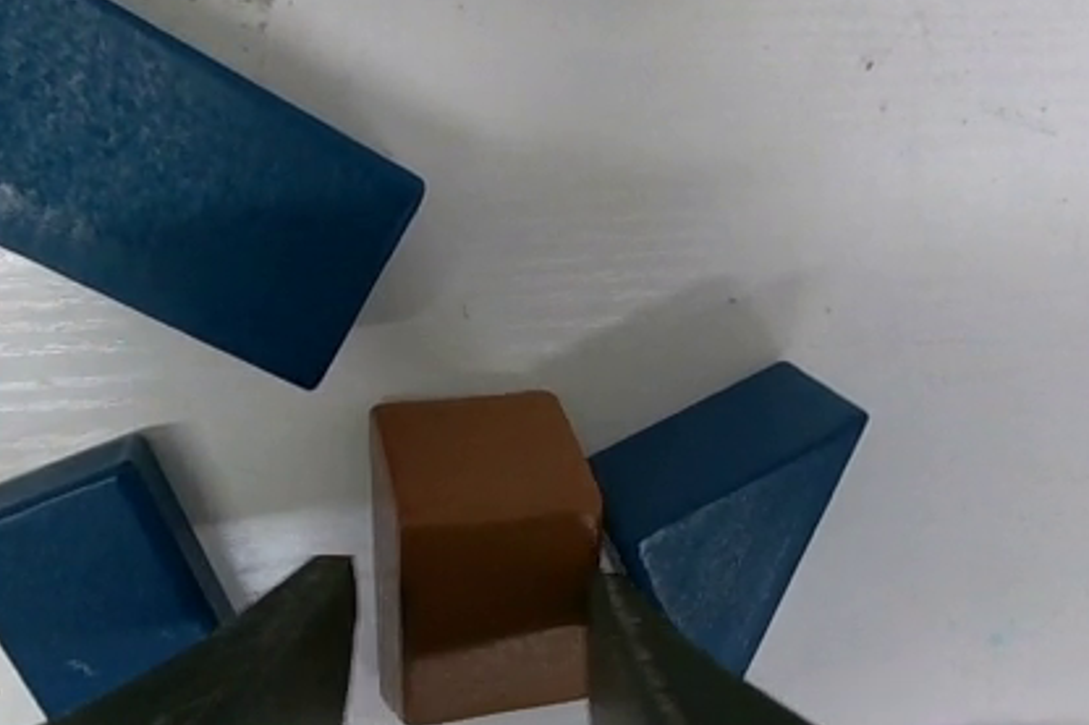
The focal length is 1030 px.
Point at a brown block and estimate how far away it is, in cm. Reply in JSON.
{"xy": [485, 493], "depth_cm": 13.3}
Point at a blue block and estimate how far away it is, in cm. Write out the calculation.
Pixel: (14, 106)
Endpoints: (61, 269), (176, 40)
Size in pixels = √((176 - 61)² + (269 - 40)²) = 256 px
Physical size ≈ 2.9 cm
Distance from the camera = focal length × physical size / size in pixels = 1030 × 2.9 / 256 = 11.7 cm
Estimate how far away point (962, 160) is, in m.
0.165
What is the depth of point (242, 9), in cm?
13.7
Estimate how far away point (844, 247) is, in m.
0.167
